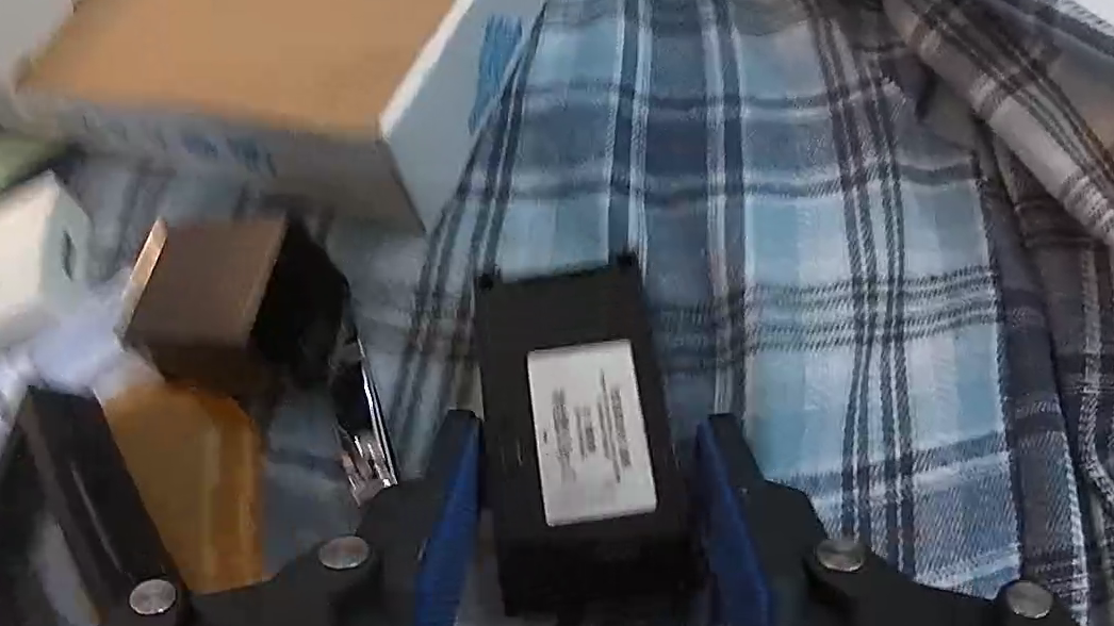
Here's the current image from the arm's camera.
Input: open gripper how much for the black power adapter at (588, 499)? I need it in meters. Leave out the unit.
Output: 0.032
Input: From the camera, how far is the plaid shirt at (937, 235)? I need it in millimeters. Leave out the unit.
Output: 147
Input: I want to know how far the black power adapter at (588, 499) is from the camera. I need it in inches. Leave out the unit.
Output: 4.1
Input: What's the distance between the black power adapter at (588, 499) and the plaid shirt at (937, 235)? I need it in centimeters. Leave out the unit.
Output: 10.8
